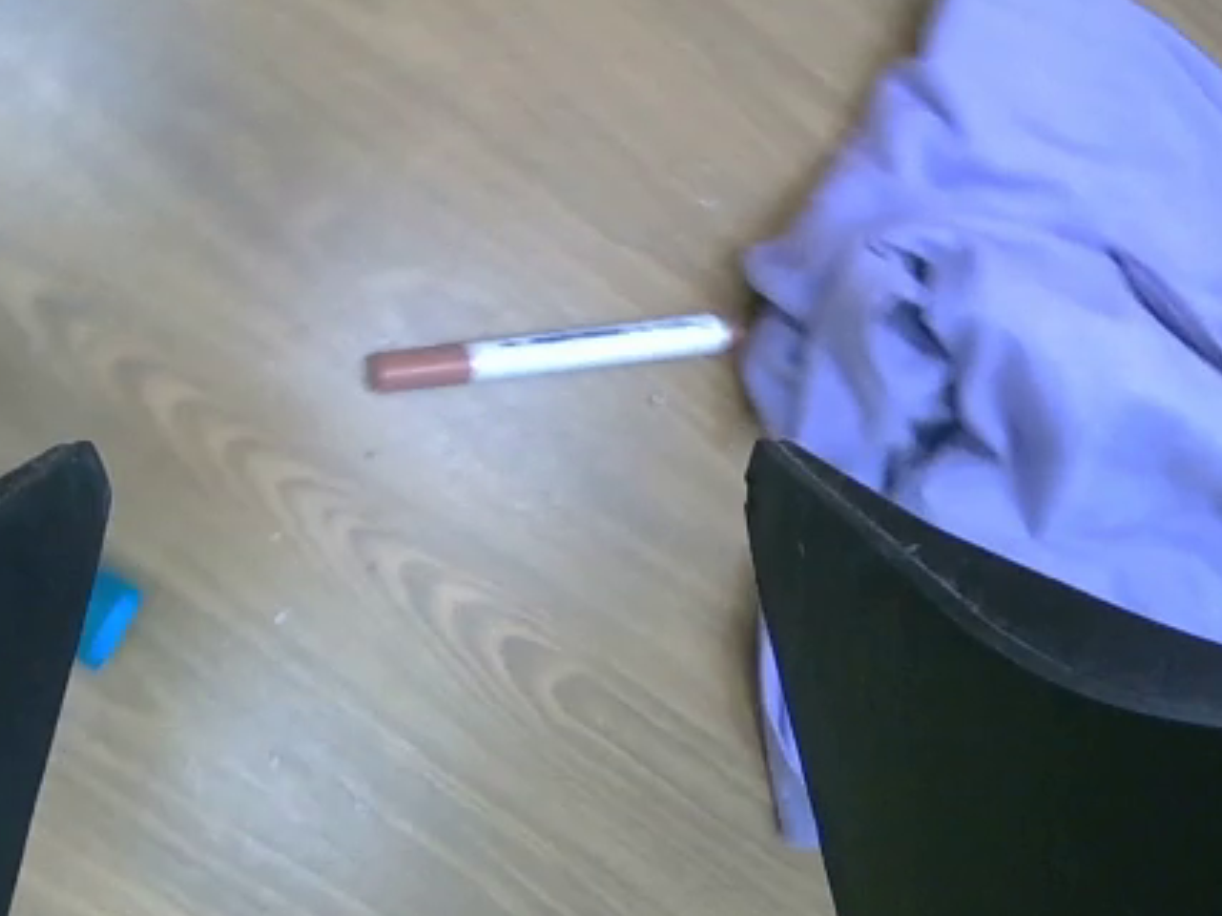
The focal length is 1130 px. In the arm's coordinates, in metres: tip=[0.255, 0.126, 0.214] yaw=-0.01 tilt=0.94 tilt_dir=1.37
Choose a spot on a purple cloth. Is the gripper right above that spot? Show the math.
Purple cloth: pixel (1060, 373)
Spot straight below the gripper: (283, 413)
Gap right in the image ≈ 0.219 m
Gap up in the image ≈ 0.009 m
Image right, in the arm's axes = (cos(yaw), sin(yaw)) = (cos(-0.01), sin(-0.01)) = (1.000, -0.010)
Image up, in the arm's axes = (-sin(yaw), cos(yaw)) = (0.010, 1.000)
Move = gap right × image right + gap up × image up = 0.219 × (1.000, -0.010) + 0.009 × (0.010, 1.000) = (0.219, 0.007) m
Target = tip + move = (0.255, 0.126) + (0.219, 0.007) = (0.474, 0.133) m
Distance to move = √(0.219² + 0.007²) = 0.219 m
Lined up (within 0.02 m)? 0.219 ≥ 0.02, so no
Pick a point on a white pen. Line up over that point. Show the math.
White pen: pixel (548, 347)
Spot straight below the gripper: (283, 413)
Gap right in the image ≈ 0.082 m
Gap up in the image ≈ 0.020 m
Image right, in the arm's axes = (cos(yaw), sin(yaw)) = (cos(-0.01), sin(-0.01)) = (1.000, -0.010)
Image up, in the arm's axes = (-sin(yaw), cos(yaw)) = (0.010, 1.000)
Move = gap right × image right + gap up × image up = 0.082 × (1.000, -0.010) + 0.020 × (0.010, 1.000) = (0.082, 0.019) m
Target = tip + move = (0.255, 0.126) + (0.082, 0.019) = (0.337, 0.145) m
Distance to move = √(0.082² + 0.019²) = 0.084 m
Lined up to begin with (within 0.02 m)? 0.084 ≥ 0.02, so no
